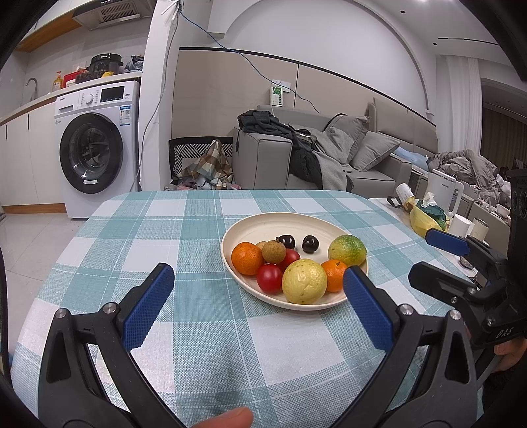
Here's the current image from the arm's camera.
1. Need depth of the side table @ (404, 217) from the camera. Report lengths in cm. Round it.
67 cm
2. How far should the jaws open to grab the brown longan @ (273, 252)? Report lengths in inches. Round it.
1 in
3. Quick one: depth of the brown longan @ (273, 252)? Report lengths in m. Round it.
0.21 m
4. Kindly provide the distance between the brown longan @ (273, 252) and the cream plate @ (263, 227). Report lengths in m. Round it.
0.11 m
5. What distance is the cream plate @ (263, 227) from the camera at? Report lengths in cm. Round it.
33 cm
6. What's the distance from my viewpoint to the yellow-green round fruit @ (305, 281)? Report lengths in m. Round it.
0.18 m
